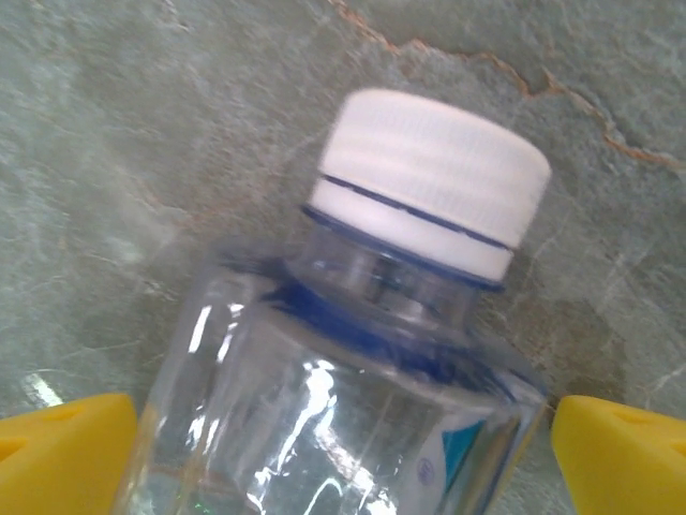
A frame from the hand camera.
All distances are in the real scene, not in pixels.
What distance is there between the spot at pixel (x=609, y=25) and the spot at pixel (x=444, y=76)?

3.3 cm

Tell me the distance from the viewpoint to the spot at pixel (x=405, y=393).

7.9 cm

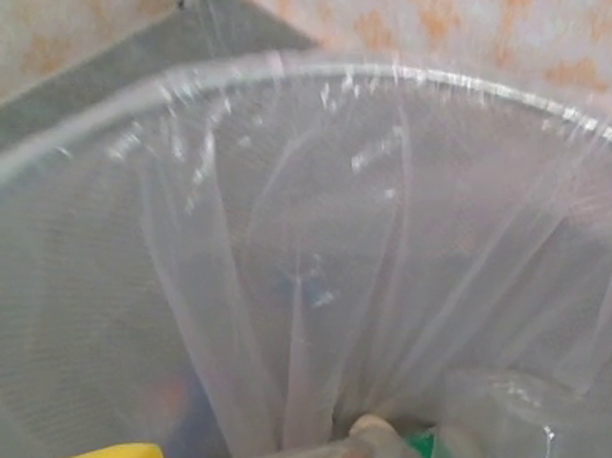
What distance is there between the spot at pixel (x=112, y=372) and the spot at pixel (x=496, y=174)?

16.3 cm

Tell me the distance from the viewpoint to the spot at pixel (x=260, y=49).

68.0 cm

